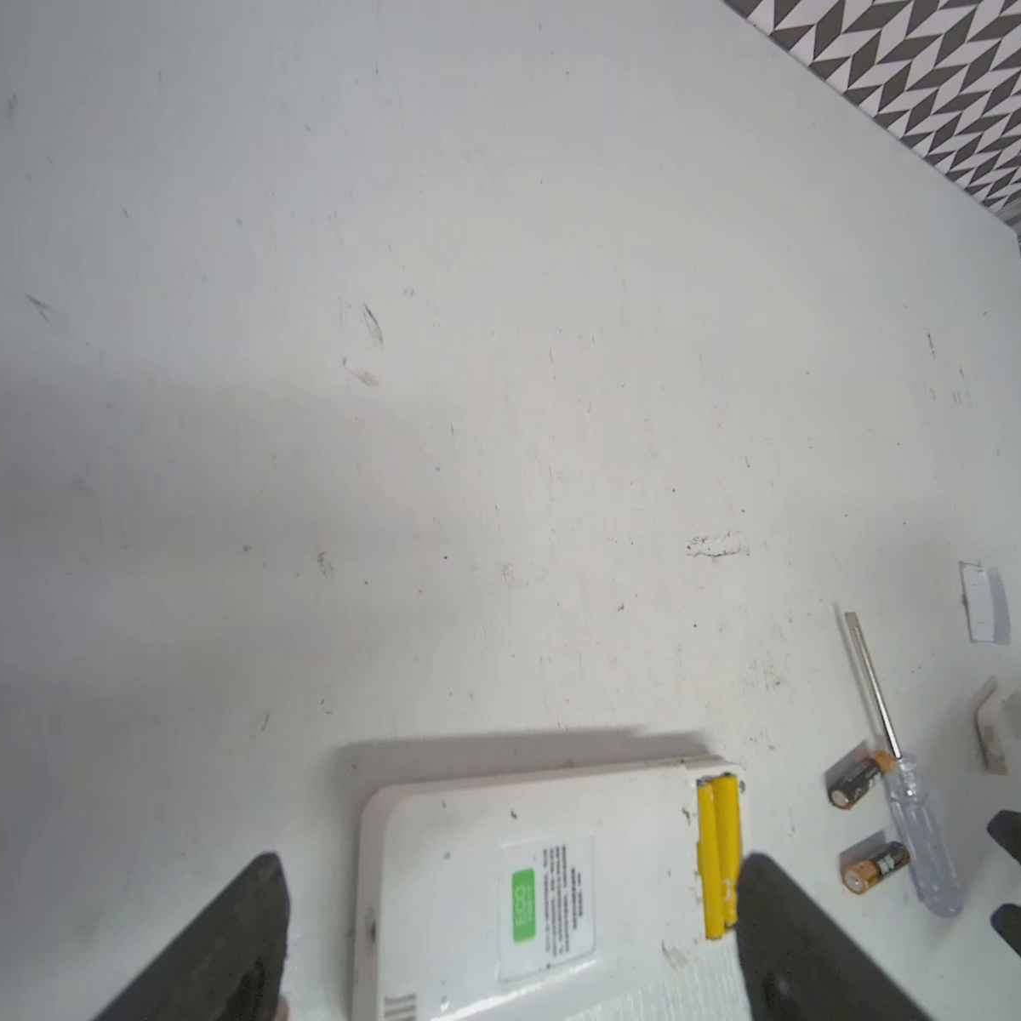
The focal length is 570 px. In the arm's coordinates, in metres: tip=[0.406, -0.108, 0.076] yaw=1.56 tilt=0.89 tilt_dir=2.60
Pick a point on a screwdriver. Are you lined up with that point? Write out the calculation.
Screwdriver: pixel (908, 799)
Spot straight below the gripper: (386, 842)
Error right in the picture ~ 0.266 m
Error up in the picture ~ -0.006 m, after correcting for the viewing angle (in raw pixels, the point is above the landing spot)
Picture right, in the arm's axes = (cos(yaw), sin(yaw)) = (cos(1.56), sin(1.56)) = (0.011, 1.000)
Picture up, in the arm's axes = (-sin(yaw), cos(yaw)) = (-1.000, 0.011)
Move = error right * picture right + error up * picture up = 0.266 * (0.011, 1.000) + (-0.006) * (-1.000, 0.011) = (0.009, 0.266) m
New position = tip + move = (0.406, -0.108) + (0.009, 0.266) = (0.415, 0.158) m
Length of the move = sqrt(0.009**2 + 0.266**2) = 0.266 m
Lined up (within 0.02 m)? 0.266 >= 0.02, so no
